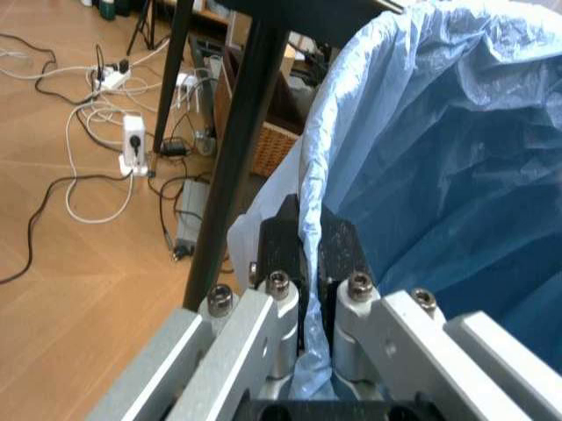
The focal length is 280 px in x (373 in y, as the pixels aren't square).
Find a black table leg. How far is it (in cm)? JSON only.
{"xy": [266, 43], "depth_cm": 31.2}
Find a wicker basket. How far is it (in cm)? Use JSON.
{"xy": [284, 124], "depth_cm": 109.9}
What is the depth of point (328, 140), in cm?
10.3
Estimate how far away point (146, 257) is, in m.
0.913
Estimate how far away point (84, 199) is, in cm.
95.7
